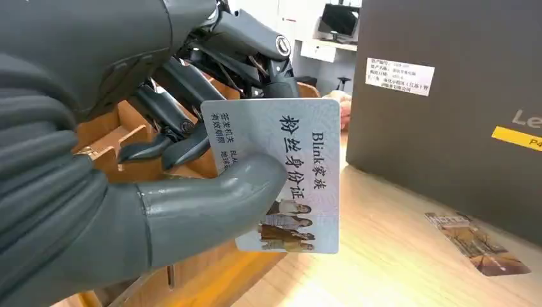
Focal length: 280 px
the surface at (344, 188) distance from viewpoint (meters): 0.342
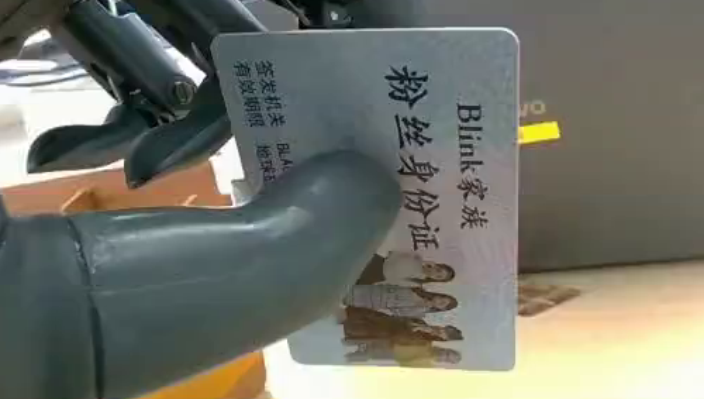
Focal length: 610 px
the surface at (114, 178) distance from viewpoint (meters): 0.381
